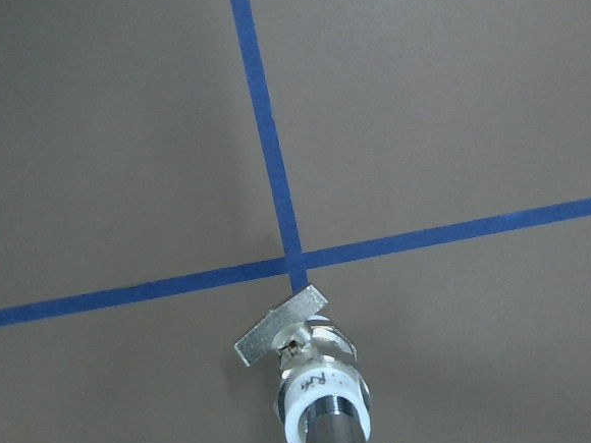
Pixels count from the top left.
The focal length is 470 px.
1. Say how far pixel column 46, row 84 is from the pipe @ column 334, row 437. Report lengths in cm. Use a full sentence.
The 3D distance between pixel column 46, row 84 and the pipe @ column 334, row 437 comes to 23.5 centimeters.
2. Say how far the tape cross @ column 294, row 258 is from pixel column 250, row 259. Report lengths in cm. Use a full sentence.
The 3D distance between the tape cross @ column 294, row 258 and pixel column 250, row 259 comes to 2.6 centimeters.
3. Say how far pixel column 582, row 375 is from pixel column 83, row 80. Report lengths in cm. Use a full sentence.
The 3D distance between pixel column 582, row 375 and pixel column 83, row 80 comes to 34.0 centimeters.
